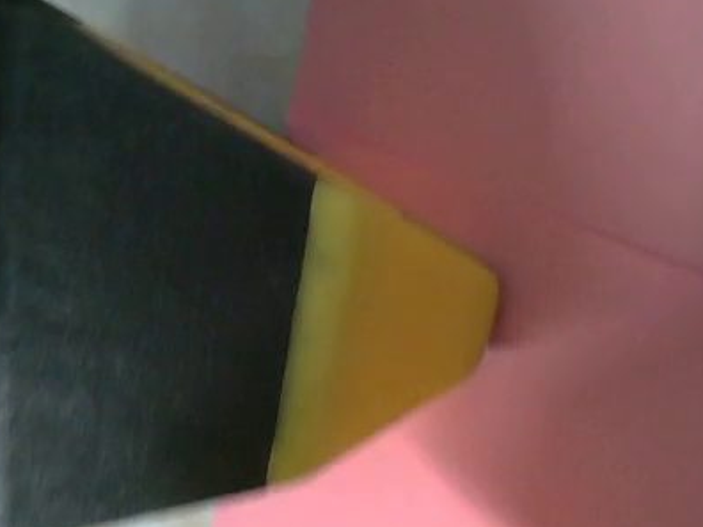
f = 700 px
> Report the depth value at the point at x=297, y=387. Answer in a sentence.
The distance from the camera to the point at x=297, y=387 is 75 mm.
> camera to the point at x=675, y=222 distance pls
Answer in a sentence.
The depth at the point at x=675, y=222 is 88 mm.
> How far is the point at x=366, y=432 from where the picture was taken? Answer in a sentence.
From the viewpoint of this photo, the point at x=366, y=432 is 85 mm away.
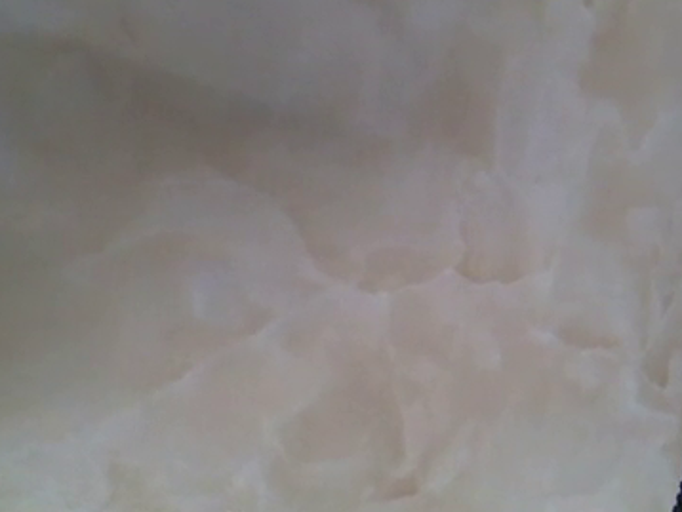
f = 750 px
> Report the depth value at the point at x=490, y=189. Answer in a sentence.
The distance from the camera to the point at x=490, y=189 is 150 mm.
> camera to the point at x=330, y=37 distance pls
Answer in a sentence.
The depth at the point at x=330, y=37 is 122 mm.
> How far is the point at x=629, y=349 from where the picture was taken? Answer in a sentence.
From the viewpoint of this photo, the point at x=629, y=349 is 188 mm away.
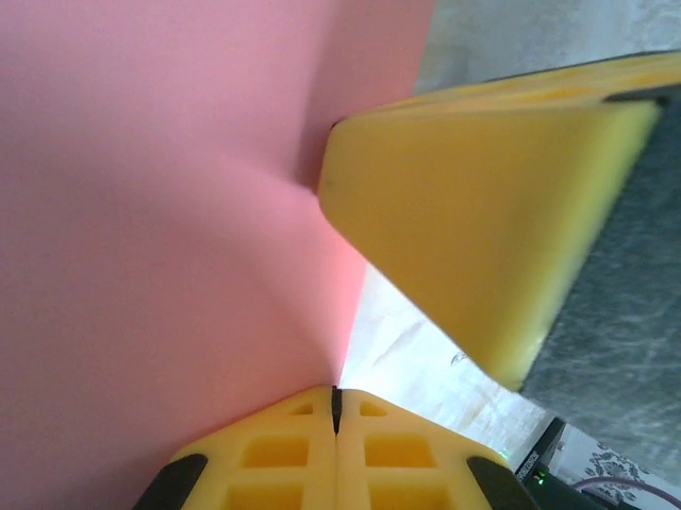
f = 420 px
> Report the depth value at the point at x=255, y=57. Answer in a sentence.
The distance from the camera to the point at x=255, y=57 is 55 mm.
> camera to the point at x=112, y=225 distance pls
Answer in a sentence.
The depth at the point at x=112, y=225 is 50 mm.
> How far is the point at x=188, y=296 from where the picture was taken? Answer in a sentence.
From the viewpoint of this photo, the point at x=188, y=296 is 61 mm away.
